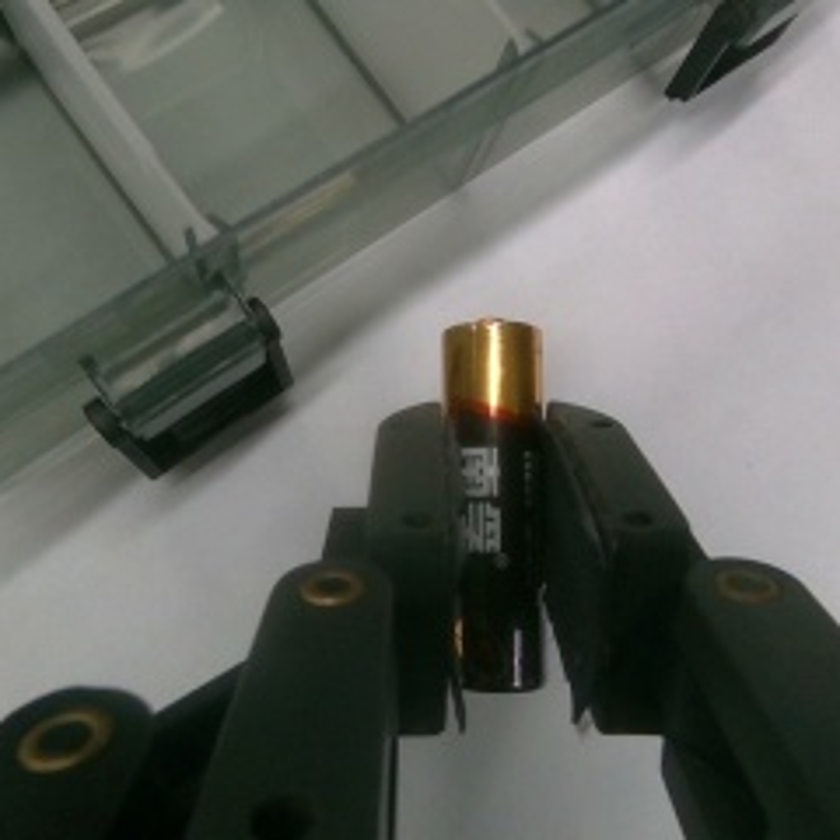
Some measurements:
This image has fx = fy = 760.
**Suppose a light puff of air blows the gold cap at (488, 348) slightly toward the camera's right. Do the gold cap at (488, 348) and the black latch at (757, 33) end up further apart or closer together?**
closer together

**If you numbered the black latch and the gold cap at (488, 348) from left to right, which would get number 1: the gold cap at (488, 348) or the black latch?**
the gold cap

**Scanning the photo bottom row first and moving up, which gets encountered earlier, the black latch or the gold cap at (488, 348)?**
the gold cap

